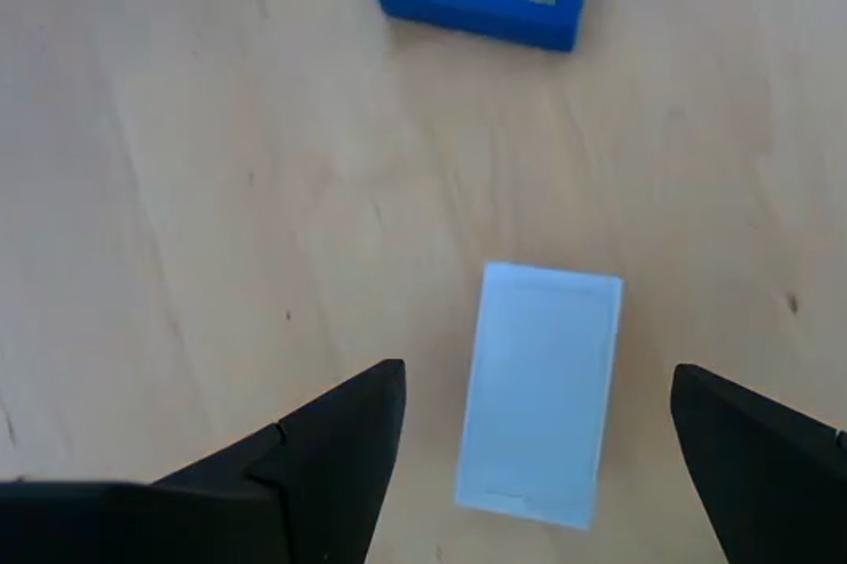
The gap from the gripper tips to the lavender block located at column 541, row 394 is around 0.02 meters.
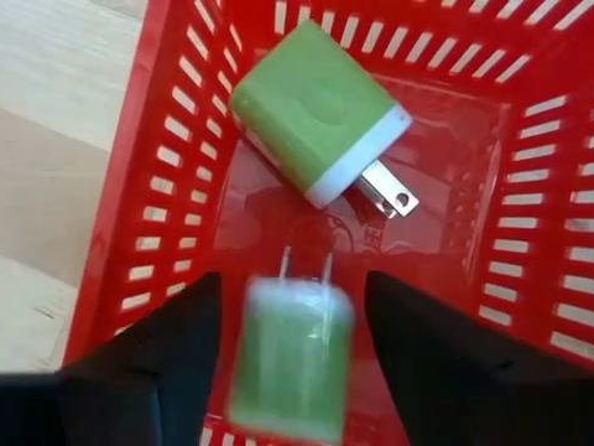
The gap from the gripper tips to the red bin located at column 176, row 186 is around 0.04 meters.
